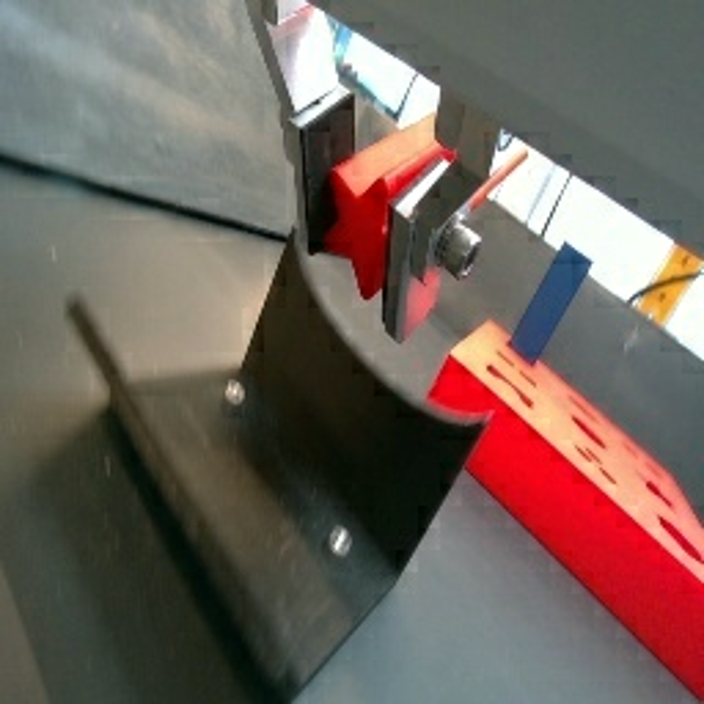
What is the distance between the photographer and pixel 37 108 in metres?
0.278

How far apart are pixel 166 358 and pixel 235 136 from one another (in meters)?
0.262

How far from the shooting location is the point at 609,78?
0.054m

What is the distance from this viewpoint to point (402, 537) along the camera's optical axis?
191mm

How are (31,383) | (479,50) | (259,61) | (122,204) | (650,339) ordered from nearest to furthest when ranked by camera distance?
(479,50)
(31,383)
(122,204)
(259,61)
(650,339)

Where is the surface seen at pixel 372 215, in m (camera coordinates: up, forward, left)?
(0.032, 0.135, -0.009)

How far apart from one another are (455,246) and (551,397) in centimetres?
34.4

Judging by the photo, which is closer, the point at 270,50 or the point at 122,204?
the point at 270,50

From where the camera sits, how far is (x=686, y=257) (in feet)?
1.820

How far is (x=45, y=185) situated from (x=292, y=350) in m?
0.194

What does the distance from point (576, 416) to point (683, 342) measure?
0.663 feet

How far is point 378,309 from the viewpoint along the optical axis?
490mm

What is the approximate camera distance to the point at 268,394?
0.231 m

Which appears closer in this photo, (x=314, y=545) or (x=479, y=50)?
(x=479, y=50)

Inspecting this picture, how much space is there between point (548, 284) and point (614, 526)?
0.211 meters

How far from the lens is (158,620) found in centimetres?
13.0

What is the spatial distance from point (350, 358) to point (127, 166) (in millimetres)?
235

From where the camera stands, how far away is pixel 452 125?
0.104m

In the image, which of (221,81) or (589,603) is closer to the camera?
(589,603)

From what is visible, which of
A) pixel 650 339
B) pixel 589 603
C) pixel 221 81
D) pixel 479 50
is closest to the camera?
pixel 479 50

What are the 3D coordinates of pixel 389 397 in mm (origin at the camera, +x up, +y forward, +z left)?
(-15, 192, -20)

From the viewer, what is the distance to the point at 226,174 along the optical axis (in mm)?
410

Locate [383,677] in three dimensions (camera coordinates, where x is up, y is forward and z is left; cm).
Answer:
(-9.2, 16.0, -1.5)
